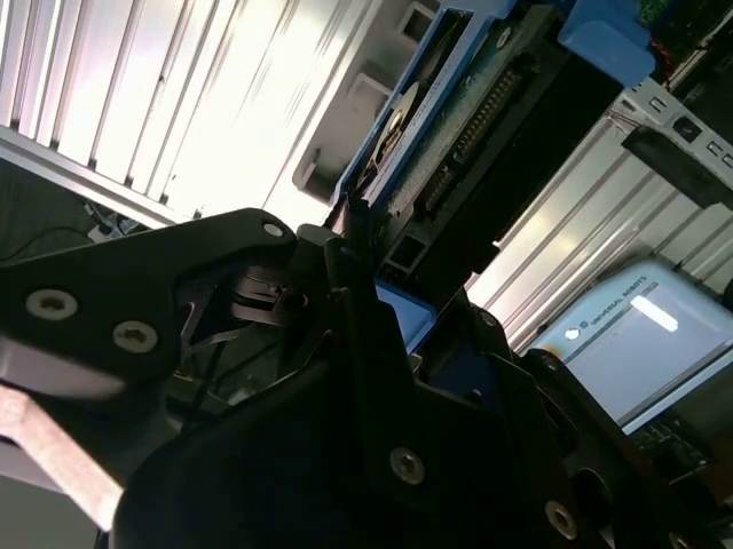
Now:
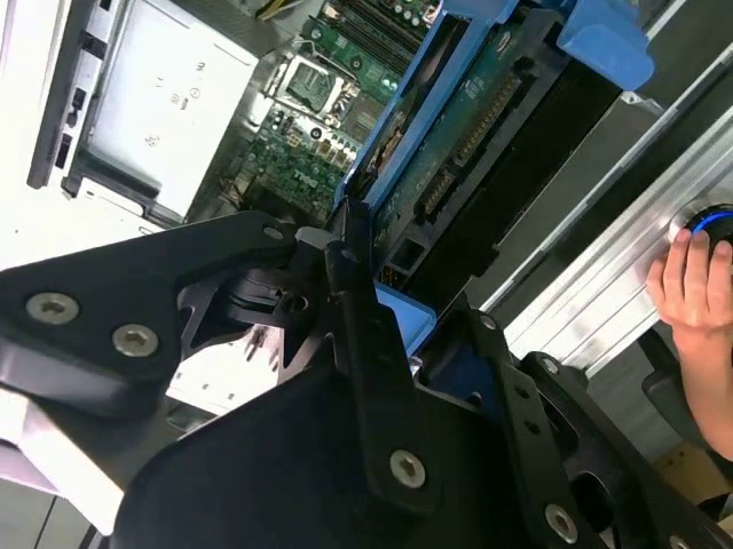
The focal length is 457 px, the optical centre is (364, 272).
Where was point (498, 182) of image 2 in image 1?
moved
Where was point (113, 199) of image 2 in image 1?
out of view
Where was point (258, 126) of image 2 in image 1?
out of view
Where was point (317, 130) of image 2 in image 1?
out of view
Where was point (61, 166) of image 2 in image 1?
out of view
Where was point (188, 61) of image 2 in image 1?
out of view
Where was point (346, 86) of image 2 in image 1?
out of view
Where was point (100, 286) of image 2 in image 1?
on the gripper
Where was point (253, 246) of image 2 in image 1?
on the gripper
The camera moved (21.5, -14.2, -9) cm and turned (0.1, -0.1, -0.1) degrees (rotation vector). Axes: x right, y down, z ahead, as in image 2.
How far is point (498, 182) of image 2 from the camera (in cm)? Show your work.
Match in image 1: it moved, so can't triangulate
Depth by eye ≈ 11.3 cm
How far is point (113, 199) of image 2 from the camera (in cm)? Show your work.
Match in image 1: out of view, so can't triangulate
Depth by eye ≈ 31.7 cm
